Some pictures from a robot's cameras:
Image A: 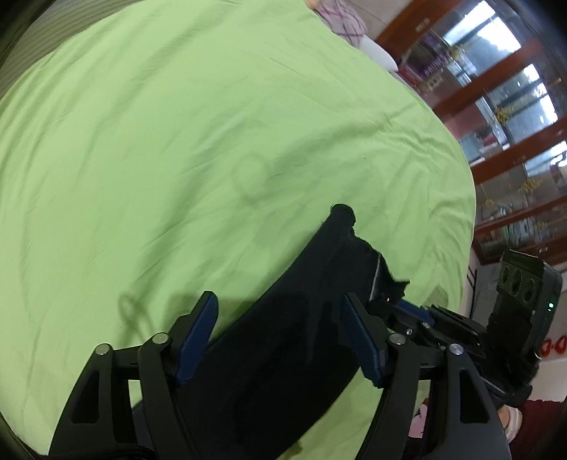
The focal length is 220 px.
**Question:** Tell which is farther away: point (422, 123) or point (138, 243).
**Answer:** Point (422, 123)

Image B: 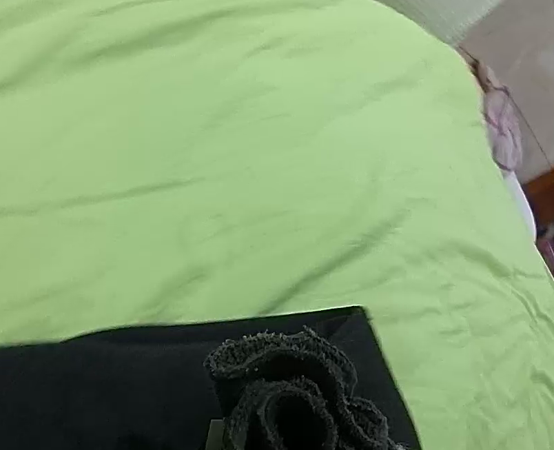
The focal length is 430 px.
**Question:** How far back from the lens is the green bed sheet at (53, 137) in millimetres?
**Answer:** 202 millimetres

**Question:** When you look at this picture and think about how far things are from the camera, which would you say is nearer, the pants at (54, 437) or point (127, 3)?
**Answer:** The pants at (54, 437)

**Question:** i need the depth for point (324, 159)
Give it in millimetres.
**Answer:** 346 millimetres

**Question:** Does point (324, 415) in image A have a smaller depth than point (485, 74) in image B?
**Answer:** Yes

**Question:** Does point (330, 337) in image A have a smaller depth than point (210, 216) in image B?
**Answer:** Yes

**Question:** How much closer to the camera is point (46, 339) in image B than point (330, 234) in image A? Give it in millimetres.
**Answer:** 29 millimetres

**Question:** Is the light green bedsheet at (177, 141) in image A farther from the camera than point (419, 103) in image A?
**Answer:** No

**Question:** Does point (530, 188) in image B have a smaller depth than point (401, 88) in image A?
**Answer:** No

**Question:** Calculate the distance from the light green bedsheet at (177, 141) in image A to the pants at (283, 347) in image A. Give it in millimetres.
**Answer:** 188 millimetres

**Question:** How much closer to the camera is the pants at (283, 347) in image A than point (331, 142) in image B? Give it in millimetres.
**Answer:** 216 millimetres

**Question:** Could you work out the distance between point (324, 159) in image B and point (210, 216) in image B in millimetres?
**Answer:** 137 millimetres

